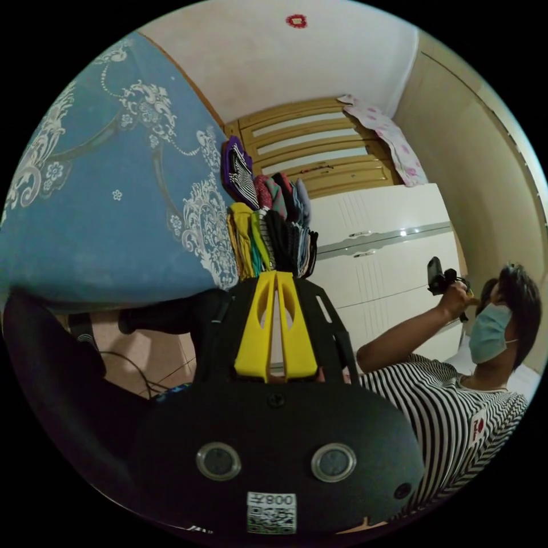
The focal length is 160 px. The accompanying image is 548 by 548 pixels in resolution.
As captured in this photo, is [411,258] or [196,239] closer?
[196,239]

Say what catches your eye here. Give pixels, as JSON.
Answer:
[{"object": "blue patterned bedspread", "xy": [103, 194]}, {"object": "black folded garment", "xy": [281, 233]}, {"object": "cable", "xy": [142, 371]}]

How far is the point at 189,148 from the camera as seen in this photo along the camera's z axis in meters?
0.451

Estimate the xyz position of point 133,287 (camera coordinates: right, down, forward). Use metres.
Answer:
(-0.294, 0.016, 0.258)

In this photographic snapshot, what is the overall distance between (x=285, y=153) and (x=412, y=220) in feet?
5.530

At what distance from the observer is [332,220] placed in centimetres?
149.7

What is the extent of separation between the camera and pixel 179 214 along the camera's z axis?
403 mm

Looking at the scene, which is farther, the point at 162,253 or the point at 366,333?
the point at 366,333

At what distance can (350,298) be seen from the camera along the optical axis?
1540mm

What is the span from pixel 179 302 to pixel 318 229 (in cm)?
141.3

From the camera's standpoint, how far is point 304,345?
7.2 cm

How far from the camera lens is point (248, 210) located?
743 millimetres

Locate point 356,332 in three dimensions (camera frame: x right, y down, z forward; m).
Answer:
(0.873, 0.566, 1.558)

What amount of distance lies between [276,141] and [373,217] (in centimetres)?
155.2

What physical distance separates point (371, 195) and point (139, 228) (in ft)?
6.227

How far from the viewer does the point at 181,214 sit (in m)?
0.414

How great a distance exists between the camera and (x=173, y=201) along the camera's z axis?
0.381 m
